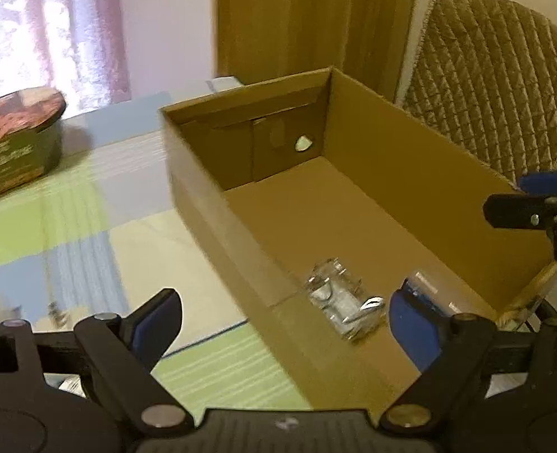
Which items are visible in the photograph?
An open cardboard box, a crumpled clear plastic item, a pale rectangular item, a green object with a reddish top, a quilted brown surface, a light curtain and black gripper fingers are visible.
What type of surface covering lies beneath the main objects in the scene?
A cloth with green, blue and cream checks
Please estimate how far point (x=112, y=339) lies from the open brown cardboard box located at (x=408, y=172). (in metres)
0.384 m
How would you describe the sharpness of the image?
Slightly soft and blurry
Depth to point (x=229, y=169), please. (in metres)
0.477 m
Is point (x=314, y=73) nearer the camera than point (x=511, y=78), or is it the reverse?
point (x=314, y=73)
